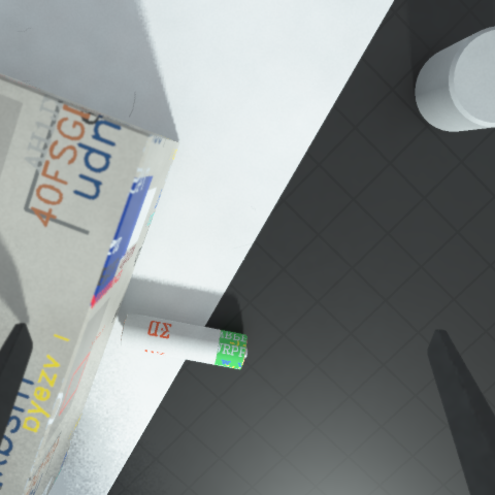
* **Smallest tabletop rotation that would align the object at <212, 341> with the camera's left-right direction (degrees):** 11 degrees
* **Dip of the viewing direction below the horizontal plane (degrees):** 80 degrees
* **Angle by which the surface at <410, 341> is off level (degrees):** 0 degrees
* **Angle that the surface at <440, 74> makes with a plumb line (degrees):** 0 degrees
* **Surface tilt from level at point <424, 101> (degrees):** 90 degrees
